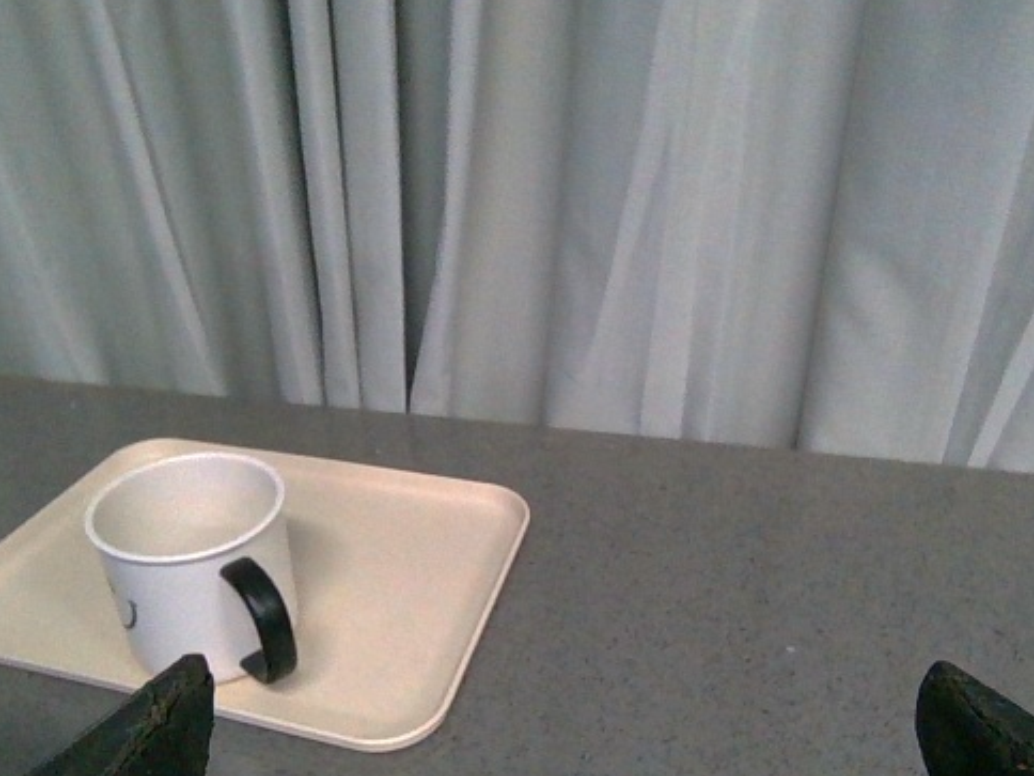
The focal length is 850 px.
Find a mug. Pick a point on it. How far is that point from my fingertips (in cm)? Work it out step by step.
Where the fingertips would meet: at (563, 684), depth ≈ 10.0 cm
Mug: at (184, 526), depth ≈ 46.5 cm
Ahead = object depth − fingertip depth = 46.5 − 10.0 = 36.5 cm
Right of the fingertips ≈ -17.8 cm
Down from the fingertips ≈ -0.4 cm
Distance = √(ahead² + right² + down²) = √(36.5² + (-17.8)² + (-0.4)²) = 40.6 cm
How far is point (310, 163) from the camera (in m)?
0.570
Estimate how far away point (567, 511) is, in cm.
56.0
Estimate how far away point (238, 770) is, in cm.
38.2
